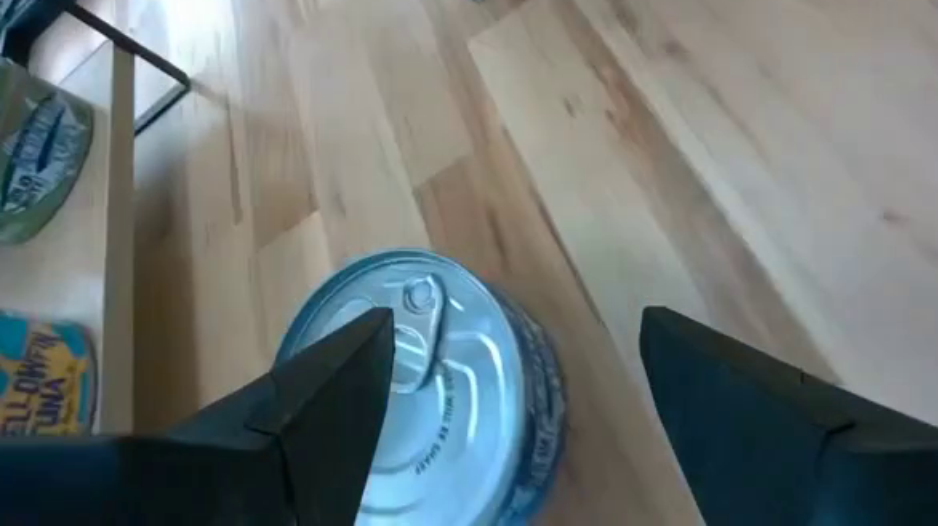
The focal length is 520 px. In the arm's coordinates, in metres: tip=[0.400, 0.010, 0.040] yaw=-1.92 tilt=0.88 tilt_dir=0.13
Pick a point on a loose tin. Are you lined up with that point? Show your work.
Loose tin: pixel (442, 390)
Going straight down, the gripper lands at: (594, 367)
Error right in the picture ≈ -0.026 m
Error up in the picture ≈ -0.010 m
Picture right, in the arm's axes = (cos(yaw), sin(yaw)) = (cos(-1.92), sin(-1.92)) = (-0.342, -0.940)
Picture up, in the arm's axes = (-sin(yaw), cos(yaw)) = (0.940, -0.342)
Move = error right × picture right + error up × picture up = -0.026 × (-0.342, -0.940) + (-0.010) × (0.940, -0.342) = (-0.001, 0.028) m
Target = tip + move = (0.400, 0.010) + (-0.001, 0.028) = (0.399, 0.038) m
Length of the move = √((-0.001)² + 0.028²) = 0.028 m
Lined up (within 0.02 m)? 0.028 ≥ 0.02, so no
